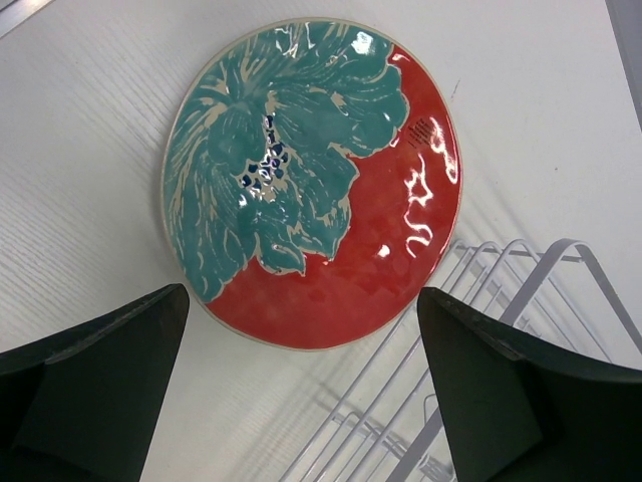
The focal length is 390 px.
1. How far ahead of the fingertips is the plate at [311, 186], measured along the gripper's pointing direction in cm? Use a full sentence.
Moving straight along its axis, the tool tip reaches the level of the plate after 11.8 centimetres.
